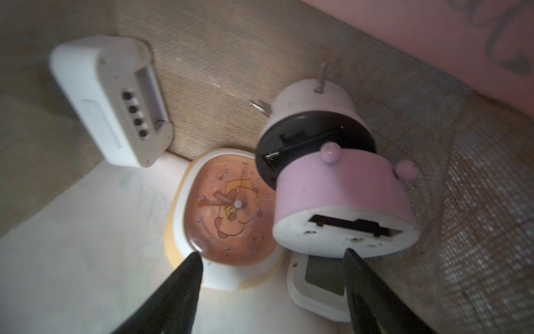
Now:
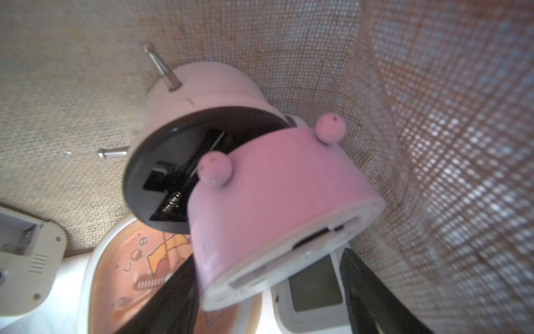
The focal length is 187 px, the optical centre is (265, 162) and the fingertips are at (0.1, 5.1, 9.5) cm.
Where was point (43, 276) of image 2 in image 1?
[156, 151]
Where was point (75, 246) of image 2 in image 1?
[172, 147]
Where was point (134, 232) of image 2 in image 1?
[224, 161]
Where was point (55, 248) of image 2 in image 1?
[165, 141]
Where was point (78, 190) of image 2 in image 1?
[201, 113]
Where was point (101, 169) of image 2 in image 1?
[224, 109]
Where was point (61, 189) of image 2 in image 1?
[194, 106]
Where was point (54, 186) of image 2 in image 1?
[193, 102]
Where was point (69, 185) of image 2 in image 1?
[200, 107]
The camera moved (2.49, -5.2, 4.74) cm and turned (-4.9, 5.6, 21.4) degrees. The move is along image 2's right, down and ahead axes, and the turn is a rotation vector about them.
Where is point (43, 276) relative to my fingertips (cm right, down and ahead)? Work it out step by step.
Same point in image 1: (156, 151)
Lens distortion: small, but non-square pixels can throw off triangulation
Estimated depth ~ 12.2 cm
Right of the camera ~ -14.5 cm
Down from the camera ~ 6.9 cm
Offset = (right, down, depth) - fingertips = (-14.5, 6.9, 12.2) - (0.1, 5.1, 9.5) = (-14.6, 1.8, 2.7) cm
Is that point where the fingertips would close? no
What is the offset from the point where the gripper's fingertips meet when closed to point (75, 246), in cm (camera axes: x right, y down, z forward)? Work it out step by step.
Same point in image 1: (172, 147)
Lens distortion: small, but non-square pixels can throw off triangulation
Estimated depth ~ 15.1 cm
Right of the camera ~ -15.4 cm
Down from the camera ~ 6.3 cm
Offset = (right, down, depth) - fingertips = (-15.4, 6.3, 15.1) - (0.1, 5.1, 9.5) = (-15.5, 1.2, 5.6) cm
Is that point where the fingertips would close? no
